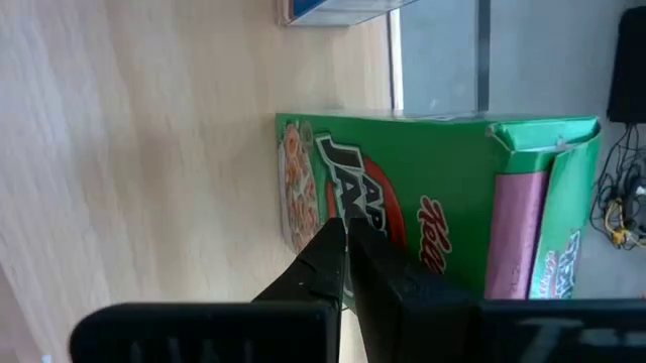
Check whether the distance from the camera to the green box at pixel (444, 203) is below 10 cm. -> Yes
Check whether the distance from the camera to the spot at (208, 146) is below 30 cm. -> Yes
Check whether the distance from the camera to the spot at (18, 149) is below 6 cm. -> No
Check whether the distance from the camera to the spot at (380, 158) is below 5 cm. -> No
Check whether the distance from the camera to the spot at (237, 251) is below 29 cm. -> Yes
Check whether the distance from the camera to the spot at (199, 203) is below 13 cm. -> No
